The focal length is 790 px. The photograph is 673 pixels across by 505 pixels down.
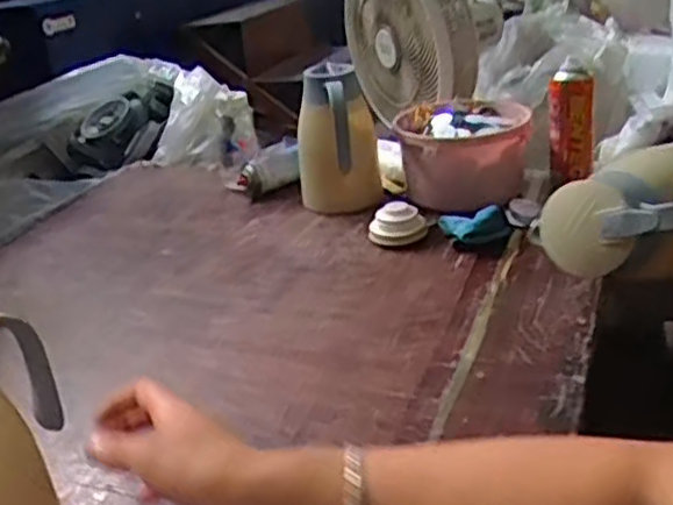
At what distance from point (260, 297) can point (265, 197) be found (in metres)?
0.399

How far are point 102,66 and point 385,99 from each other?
0.757m

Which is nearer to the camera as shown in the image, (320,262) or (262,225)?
(320,262)

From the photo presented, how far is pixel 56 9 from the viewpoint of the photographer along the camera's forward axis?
7.912ft

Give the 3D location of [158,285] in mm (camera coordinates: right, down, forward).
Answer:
(-252, 47, 1109)

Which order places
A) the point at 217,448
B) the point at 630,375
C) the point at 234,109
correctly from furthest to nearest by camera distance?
1. the point at 234,109
2. the point at 630,375
3. the point at 217,448

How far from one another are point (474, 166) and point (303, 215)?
29.4 cm

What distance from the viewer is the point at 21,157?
2.005 meters

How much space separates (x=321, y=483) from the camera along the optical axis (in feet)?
1.393

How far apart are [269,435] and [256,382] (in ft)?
0.308

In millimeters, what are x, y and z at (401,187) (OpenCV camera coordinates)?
(114, -113, 1380)

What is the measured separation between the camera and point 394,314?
3.305 feet

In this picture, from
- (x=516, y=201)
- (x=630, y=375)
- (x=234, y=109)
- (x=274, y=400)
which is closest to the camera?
(x=274, y=400)

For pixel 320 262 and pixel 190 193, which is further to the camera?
pixel 190 193

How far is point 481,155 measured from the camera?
3.987 feet

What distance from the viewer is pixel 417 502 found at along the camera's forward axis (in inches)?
16.09

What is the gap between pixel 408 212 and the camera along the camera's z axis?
46.25 inches

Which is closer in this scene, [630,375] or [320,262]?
[630,375]

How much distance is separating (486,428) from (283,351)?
0.278 m

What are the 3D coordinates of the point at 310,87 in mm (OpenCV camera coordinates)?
(-41, -263, 1259)

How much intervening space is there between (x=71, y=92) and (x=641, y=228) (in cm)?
162.6

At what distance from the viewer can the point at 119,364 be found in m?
0.938

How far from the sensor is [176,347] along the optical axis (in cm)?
96.4
